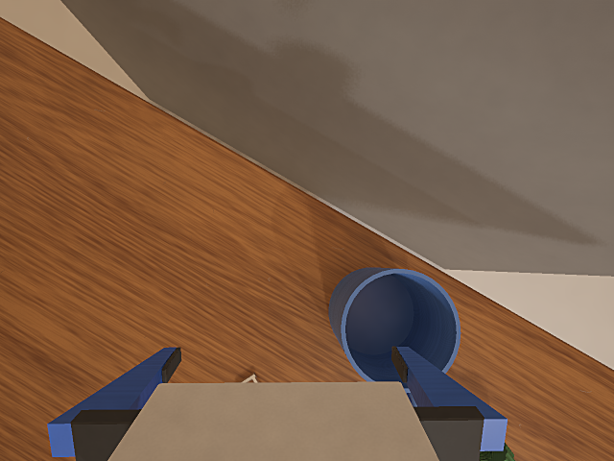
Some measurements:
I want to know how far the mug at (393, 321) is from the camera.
The mug at (393, 321) sits about 0.294 metres away.
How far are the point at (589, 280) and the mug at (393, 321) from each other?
1.274 metres or so.
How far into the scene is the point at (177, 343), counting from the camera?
It's roughly 0.289 metres from the lens.
